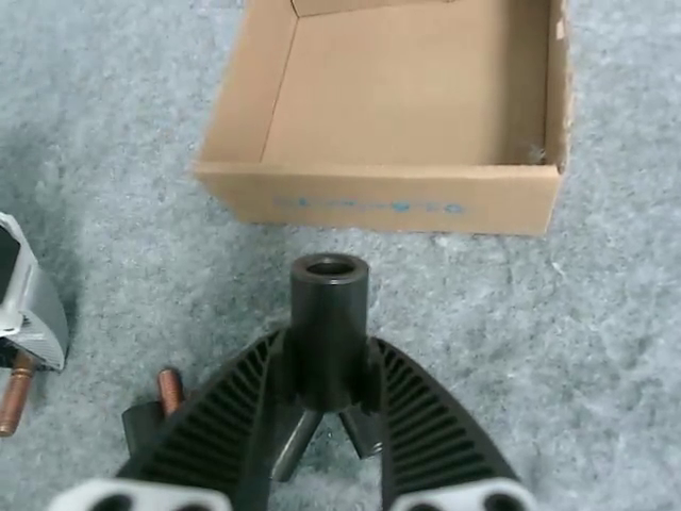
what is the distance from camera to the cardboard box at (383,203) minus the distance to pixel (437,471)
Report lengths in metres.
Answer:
0.123 meters
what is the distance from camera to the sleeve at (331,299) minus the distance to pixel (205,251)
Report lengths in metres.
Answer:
-0.138 meters
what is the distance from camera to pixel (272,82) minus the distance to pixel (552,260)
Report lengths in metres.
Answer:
0.065 meters
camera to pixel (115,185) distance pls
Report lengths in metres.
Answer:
0.291 meters
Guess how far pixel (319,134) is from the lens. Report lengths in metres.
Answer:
0.264 meters
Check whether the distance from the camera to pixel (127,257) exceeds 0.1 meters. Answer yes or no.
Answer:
yes
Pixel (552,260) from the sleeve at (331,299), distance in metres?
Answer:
0.128 meters
